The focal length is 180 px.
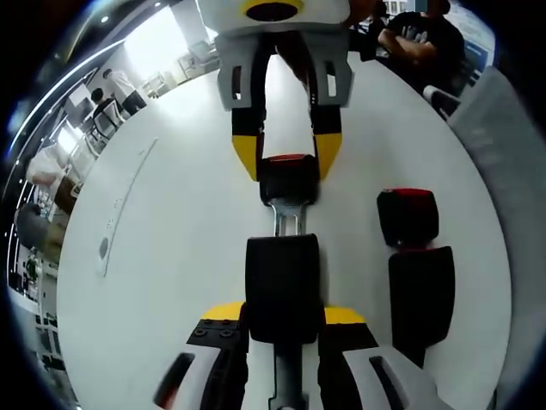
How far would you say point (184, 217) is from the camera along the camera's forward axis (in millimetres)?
181

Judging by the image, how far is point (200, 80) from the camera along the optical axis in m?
0.461

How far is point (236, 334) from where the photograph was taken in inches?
2.61

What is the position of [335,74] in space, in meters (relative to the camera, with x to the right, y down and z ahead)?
(0.043, -0.094, 0.099)

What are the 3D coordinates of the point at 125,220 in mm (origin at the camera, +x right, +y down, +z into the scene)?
(-226, 18, 209)

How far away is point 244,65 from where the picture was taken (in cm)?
10.7

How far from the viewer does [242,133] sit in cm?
13.9

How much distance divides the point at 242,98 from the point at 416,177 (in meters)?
0.184

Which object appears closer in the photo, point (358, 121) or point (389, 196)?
point (389, 196)

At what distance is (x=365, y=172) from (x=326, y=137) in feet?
0.210

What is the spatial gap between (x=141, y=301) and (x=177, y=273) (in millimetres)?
68

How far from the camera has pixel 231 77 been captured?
11.2 cm

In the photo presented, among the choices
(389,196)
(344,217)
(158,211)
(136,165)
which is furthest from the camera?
(136,165)

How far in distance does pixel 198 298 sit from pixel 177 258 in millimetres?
47

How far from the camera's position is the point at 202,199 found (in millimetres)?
187

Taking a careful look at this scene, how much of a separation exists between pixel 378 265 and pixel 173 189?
237 mm

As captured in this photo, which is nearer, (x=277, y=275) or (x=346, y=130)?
(x=277, y=275)

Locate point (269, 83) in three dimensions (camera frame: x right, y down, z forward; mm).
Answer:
(-9, -246, 308)

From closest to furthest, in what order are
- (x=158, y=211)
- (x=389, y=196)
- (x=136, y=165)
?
1. (x=389, y=196)
2. (x=158, y=211)
3. (x=136, y=165)

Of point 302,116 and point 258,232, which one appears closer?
point 258,232

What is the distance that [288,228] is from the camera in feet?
0.494

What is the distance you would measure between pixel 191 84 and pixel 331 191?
59.6 centimetres

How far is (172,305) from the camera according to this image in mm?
136
